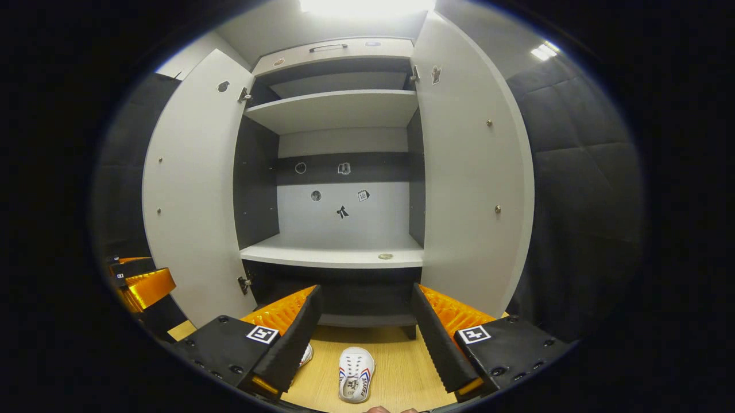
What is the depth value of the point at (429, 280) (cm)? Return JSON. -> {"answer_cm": 31.4}
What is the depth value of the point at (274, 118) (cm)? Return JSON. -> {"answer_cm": 44.5}
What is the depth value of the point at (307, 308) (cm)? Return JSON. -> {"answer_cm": 10.7}
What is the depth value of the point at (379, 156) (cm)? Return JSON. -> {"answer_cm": 62.6}
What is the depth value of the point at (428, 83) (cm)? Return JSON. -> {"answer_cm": 24.7}
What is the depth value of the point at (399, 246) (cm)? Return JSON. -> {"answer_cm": 48.1}
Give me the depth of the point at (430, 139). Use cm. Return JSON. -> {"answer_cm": 29.7}
